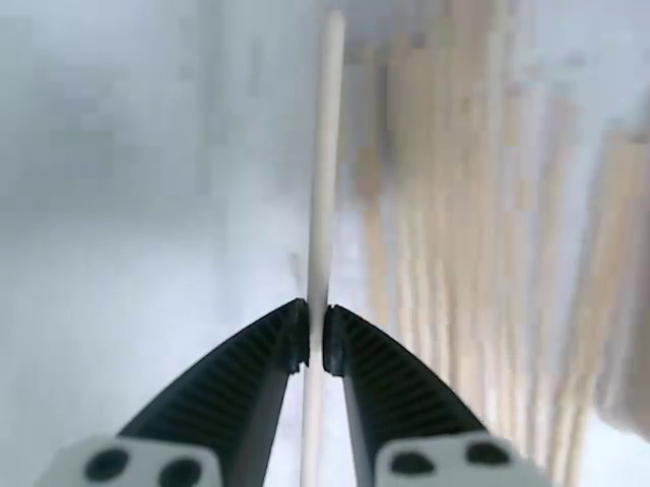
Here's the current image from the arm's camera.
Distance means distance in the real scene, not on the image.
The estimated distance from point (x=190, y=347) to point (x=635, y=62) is 7 inches.
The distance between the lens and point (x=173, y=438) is 3 inches.
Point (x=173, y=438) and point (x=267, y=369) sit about 1 inch from each other.
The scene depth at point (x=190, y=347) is 6 inches.
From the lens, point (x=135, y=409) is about 7 inches away.
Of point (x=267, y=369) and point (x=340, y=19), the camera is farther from point (x=340, y=19).
